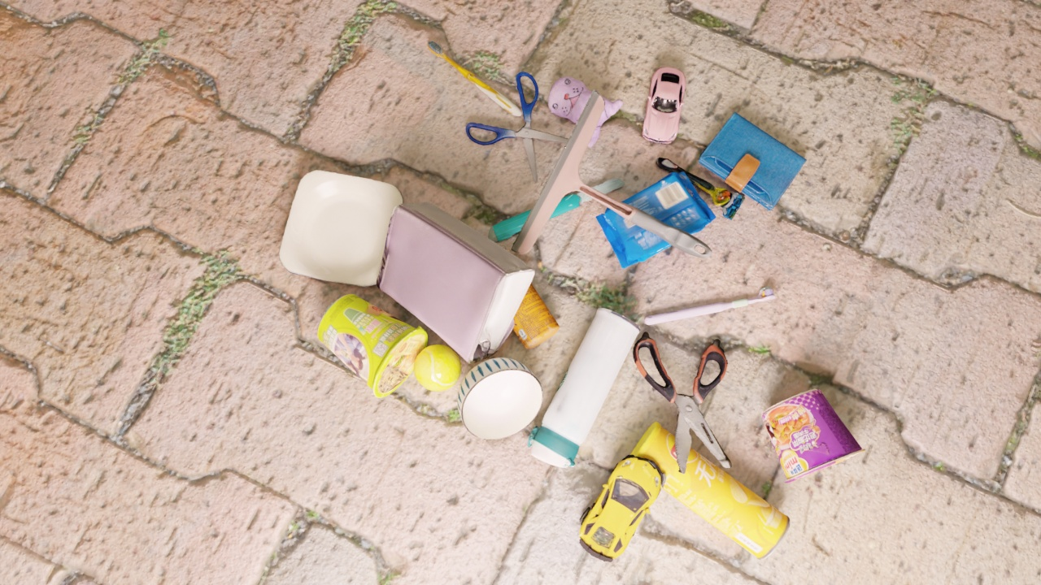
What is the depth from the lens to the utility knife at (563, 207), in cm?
111.1
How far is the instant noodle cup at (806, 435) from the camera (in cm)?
99.4
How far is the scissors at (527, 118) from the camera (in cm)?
113.1
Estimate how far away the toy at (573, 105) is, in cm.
113.2
